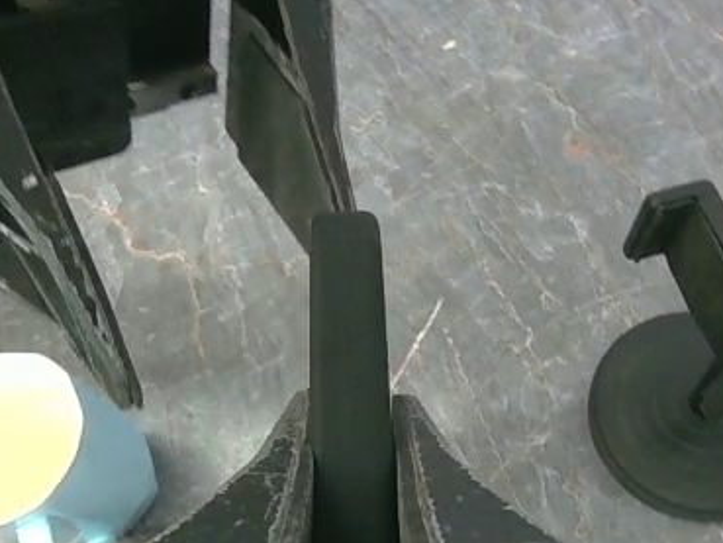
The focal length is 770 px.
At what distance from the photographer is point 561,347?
1.418 feet

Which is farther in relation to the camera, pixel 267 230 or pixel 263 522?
pixel 267 230

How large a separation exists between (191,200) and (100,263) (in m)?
0.073

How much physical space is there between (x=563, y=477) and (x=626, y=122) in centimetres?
23.5

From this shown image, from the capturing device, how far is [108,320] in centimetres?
16.6

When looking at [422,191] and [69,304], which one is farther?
[422,191]

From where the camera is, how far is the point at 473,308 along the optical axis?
1.490 feet

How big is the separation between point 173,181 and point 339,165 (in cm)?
37.0

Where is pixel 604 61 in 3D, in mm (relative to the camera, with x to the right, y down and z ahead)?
(164, -141, 521)

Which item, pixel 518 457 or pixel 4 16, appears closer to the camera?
pixel 4 16

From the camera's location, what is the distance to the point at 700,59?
509mm

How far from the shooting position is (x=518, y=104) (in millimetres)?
517

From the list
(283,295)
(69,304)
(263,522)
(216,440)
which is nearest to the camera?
(263,522)

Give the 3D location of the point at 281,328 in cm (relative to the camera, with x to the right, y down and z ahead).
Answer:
(-4.9, 3.5, 47.0)

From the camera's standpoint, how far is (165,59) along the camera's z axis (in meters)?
0.219

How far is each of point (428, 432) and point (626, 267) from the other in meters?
0.358

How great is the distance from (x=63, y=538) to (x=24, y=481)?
3.2cm

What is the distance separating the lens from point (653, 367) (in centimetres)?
40.1

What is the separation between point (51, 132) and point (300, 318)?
279mm

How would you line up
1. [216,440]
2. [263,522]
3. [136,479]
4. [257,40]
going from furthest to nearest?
[216,440], [136,479], [257,40], [263,522]

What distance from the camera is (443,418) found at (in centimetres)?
42.5

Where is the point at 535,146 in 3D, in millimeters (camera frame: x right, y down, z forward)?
(113, -81, 500)

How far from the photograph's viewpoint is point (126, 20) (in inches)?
7.90
